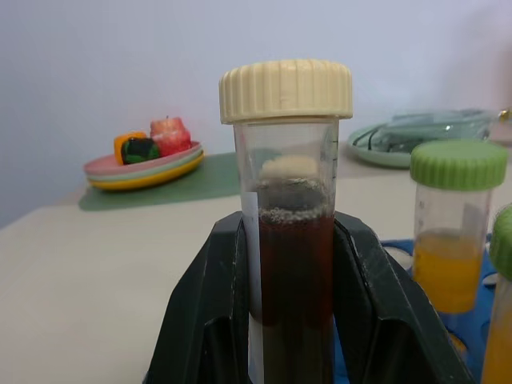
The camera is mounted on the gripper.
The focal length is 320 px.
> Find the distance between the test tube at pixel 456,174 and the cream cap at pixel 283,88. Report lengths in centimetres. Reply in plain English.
Looks like 9 centimeters.
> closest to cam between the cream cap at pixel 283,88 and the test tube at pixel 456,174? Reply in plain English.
I'd say the cream cap.
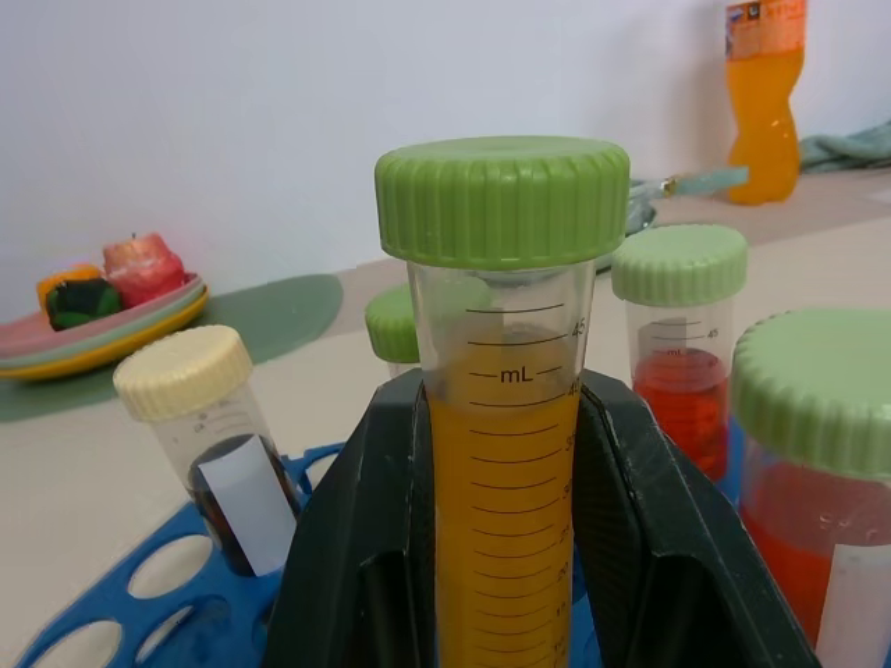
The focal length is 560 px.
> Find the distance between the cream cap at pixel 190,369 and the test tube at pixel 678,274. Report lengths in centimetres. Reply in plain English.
Looks like 13 centimeters.
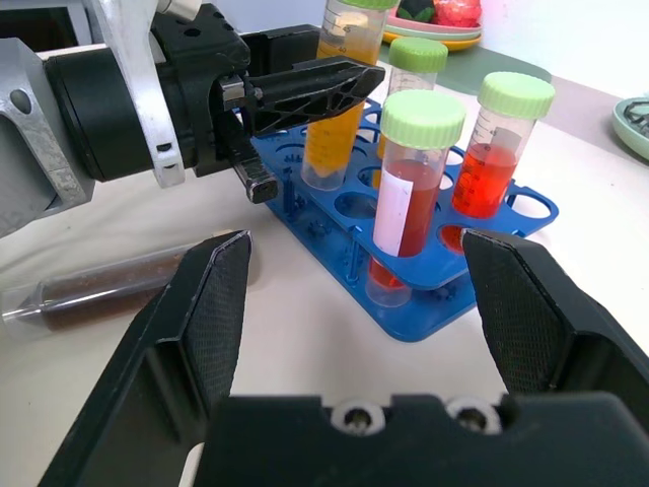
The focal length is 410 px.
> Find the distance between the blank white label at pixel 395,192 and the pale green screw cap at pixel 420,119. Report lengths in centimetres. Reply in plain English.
Looks like 3 centimeters.
